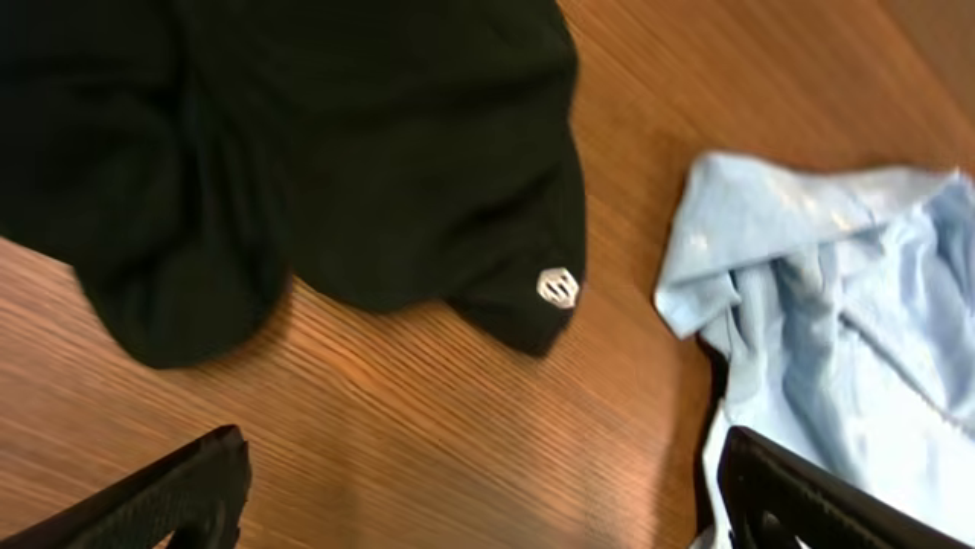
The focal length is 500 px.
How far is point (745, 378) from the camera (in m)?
0.271
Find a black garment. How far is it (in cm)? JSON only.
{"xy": [249, 136], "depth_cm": 15.7}
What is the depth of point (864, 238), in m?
0.284
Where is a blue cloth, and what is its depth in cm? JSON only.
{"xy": [817, 276], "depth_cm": 25.9}
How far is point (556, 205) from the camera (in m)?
0.222
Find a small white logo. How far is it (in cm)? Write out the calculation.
Position in the image: (556, 282)
Edges: (557, 269), (557, 307)
Size in the image = 307 − 269 = 38 px
Actual size ≈ 1.7 cm
Depth = focal length × actual size / size in the image = 500 × 1.7 / 38 = 22.4 cm
